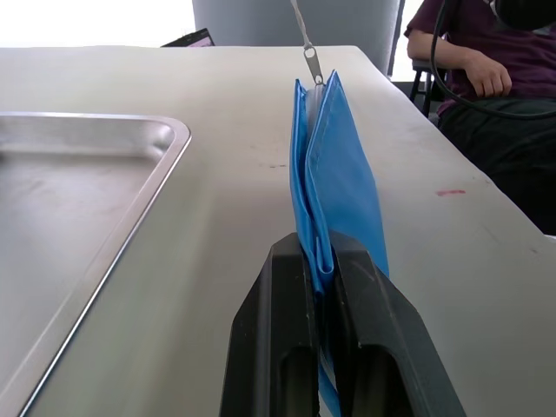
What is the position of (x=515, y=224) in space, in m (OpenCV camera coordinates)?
(0.145, 0.010, 0.206)

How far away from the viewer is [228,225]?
20.2cm

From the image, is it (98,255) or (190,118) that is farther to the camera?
(190,118)

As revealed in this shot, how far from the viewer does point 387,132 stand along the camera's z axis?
324 millimetres

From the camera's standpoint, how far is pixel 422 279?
16.9cm

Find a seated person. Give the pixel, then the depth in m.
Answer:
[487, 61], 0.882 m

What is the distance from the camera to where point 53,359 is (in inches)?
4.44

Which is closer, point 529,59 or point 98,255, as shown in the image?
point 98,255

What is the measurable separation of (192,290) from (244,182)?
3.87 inches

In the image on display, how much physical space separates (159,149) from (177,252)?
0.411 feet

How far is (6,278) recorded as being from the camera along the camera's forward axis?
0.575ft

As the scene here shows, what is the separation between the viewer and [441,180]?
0.251 meters

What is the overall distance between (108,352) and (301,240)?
0.358 ft

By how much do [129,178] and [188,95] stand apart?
0.182 m

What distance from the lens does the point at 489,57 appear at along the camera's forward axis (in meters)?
0.926

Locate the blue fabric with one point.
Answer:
[334,164]

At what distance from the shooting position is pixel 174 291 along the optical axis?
0.162 metres

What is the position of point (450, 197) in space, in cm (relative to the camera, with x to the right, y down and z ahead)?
(11.7, -0.7, 23.1)

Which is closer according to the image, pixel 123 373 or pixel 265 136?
pixel 123 373
